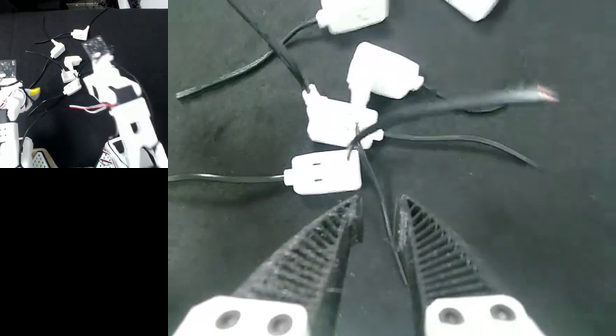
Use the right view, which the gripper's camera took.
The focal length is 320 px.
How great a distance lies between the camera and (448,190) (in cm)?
25.4

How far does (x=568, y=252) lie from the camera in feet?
0.82

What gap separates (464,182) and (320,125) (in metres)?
0.12

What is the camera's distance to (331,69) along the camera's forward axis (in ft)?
0.88

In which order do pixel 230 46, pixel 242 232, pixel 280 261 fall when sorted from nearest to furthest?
pixel 280 261, pixel 242 232, pixel 230 46

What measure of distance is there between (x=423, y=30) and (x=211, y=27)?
0.18 m

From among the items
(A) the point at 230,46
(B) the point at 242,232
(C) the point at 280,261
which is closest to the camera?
(C) the point at 280,261

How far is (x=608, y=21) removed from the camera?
293 millimetres

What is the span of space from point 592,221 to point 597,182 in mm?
33

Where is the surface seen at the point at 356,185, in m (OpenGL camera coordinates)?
(-0.023, -0.017, -0.234)

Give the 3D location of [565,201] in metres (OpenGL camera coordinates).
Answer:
(0.143, -0.031, -0.258)

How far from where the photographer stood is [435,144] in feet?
0.85

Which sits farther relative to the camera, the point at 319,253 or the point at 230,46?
the point at 230,46

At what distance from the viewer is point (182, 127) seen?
0.25m

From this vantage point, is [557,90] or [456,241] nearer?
[456,241]

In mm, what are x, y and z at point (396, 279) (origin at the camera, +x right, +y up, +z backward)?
(6, -87, -239)

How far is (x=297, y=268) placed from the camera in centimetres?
9.0

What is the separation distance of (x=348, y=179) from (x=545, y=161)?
162mm

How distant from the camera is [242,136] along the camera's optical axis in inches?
9.95

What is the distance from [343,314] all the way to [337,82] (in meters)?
0.18

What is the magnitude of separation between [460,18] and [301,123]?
167 mm

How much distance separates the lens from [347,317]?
9.14 inches
